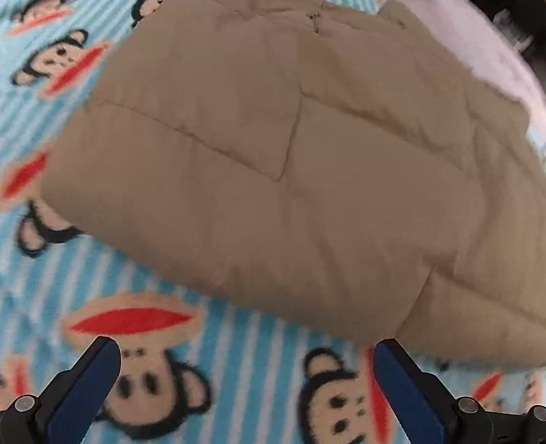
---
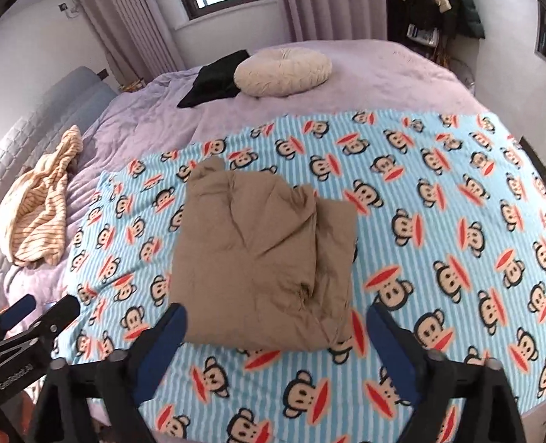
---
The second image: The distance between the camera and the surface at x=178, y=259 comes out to 0.378 m.
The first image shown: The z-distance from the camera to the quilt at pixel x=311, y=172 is 0.149 m.
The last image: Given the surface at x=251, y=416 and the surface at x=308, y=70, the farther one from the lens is the surface at x=308, y=70.
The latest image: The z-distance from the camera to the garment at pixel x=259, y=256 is 0.324 m.
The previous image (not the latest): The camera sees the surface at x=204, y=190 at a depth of 0.137 m.
